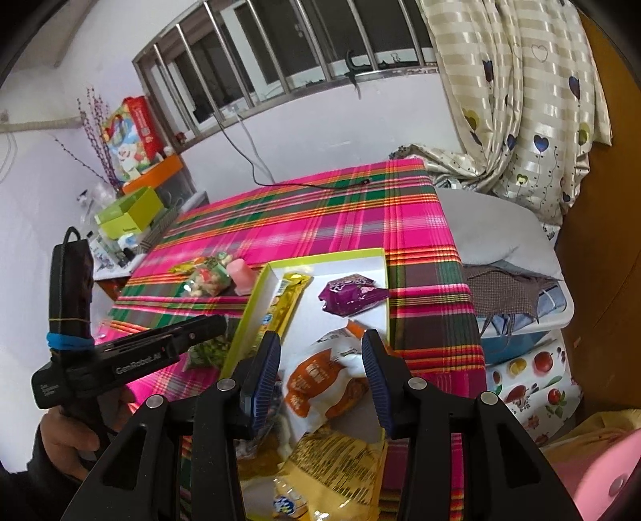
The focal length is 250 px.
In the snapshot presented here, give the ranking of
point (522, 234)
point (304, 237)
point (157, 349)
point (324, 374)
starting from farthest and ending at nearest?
point (522, 234)
point (304, 237)
point (324, 374)
point (157, 349)

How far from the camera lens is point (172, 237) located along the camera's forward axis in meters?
0.64

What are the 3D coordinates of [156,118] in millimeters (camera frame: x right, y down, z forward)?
(-682, -646, 711)

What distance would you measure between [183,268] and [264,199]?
261mm

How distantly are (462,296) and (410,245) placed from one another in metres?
0.11

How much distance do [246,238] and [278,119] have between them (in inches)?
19.13

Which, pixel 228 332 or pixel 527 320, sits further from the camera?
pixel 527 320

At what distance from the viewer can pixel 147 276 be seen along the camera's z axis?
0.51 m

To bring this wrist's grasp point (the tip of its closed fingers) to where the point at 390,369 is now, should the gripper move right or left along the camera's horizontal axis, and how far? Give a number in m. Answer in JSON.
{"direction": "right", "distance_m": 0.026}

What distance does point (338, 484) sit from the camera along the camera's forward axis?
0.10 m

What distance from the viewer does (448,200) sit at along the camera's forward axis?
595mm

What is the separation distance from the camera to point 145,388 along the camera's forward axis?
265mm

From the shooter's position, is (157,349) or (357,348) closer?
(157,349)

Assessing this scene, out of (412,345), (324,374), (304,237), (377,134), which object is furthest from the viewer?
(377,134)

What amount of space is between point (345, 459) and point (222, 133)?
96.6 centimetres

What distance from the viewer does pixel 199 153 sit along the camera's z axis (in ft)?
2.72

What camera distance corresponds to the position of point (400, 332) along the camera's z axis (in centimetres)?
22.6

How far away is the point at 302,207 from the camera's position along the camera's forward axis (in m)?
0.48

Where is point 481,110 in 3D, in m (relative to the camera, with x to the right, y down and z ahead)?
(0.416, -0.417, 0.425)

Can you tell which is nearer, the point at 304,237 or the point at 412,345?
the point at 412,345

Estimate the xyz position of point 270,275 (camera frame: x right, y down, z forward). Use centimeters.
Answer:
(-6.4, 0.4, 31.6)

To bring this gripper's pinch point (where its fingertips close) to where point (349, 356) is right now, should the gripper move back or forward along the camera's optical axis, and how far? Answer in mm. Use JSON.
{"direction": "forward", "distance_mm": 29}

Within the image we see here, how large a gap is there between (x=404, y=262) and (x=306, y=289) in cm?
12.6

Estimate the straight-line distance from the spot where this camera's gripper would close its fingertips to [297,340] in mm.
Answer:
132

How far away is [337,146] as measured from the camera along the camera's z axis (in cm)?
71.2

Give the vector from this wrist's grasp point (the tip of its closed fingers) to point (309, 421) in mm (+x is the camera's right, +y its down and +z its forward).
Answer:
(-8, 64, 16)

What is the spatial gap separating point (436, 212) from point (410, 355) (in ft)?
0.78
